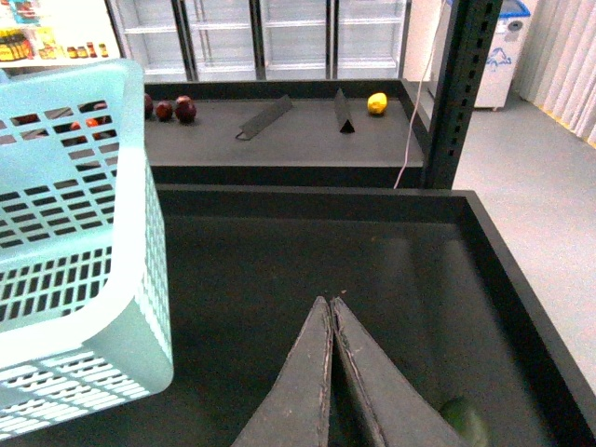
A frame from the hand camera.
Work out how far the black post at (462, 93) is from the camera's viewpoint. Approx. 658mm
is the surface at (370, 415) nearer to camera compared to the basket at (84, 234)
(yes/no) Yes
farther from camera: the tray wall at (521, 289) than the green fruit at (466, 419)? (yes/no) Yes
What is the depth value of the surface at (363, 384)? Approx. 69mm
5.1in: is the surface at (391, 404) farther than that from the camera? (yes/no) No
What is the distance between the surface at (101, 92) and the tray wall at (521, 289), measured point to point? Approx. 599mm
